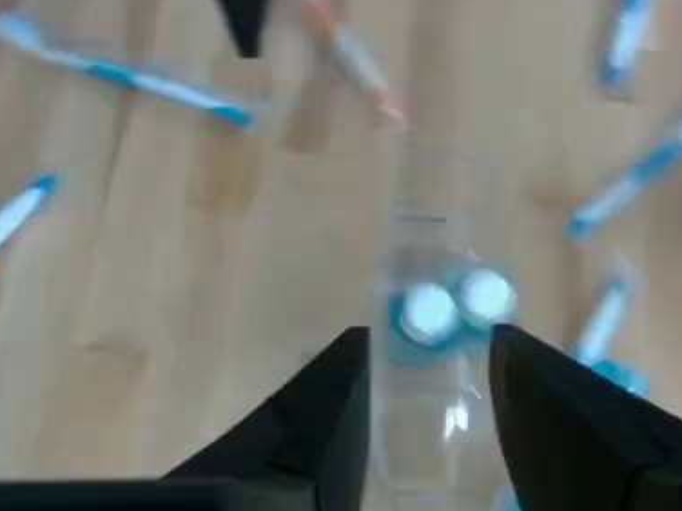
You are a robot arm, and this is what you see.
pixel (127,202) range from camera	0.375 metres
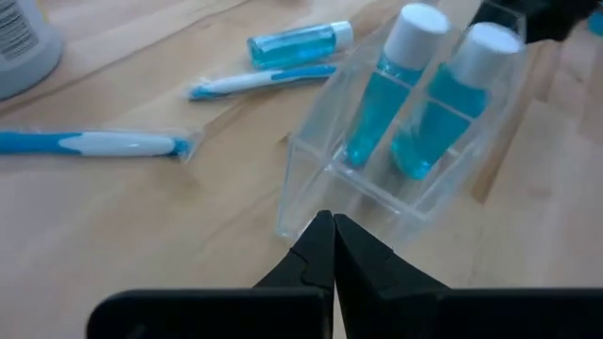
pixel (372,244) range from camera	0.080 metres
